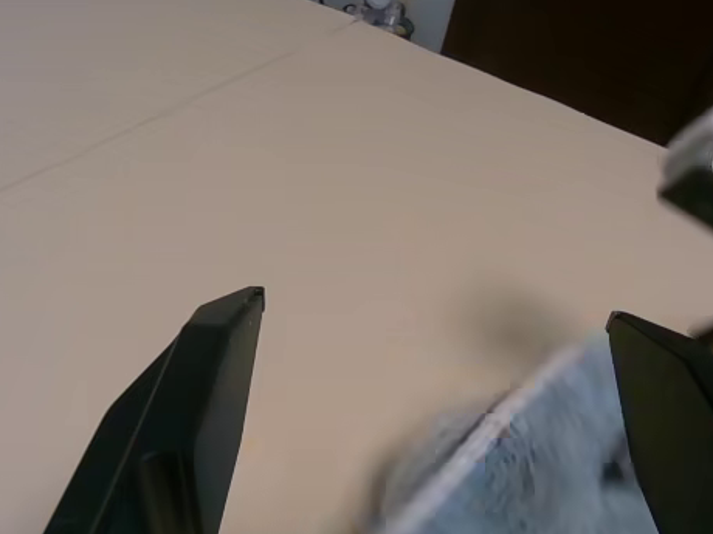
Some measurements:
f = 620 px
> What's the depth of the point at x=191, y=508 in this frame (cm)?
Around 8.3 cm.
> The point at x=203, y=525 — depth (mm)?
The point at x=203, y=525 sits about 85 mm away.
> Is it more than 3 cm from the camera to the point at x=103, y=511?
Yep.
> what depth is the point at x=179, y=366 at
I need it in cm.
Close to 9.2 cm.
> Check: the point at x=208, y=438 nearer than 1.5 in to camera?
Nope.
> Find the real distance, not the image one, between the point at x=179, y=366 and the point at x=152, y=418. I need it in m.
Straight line: 0.011 m.
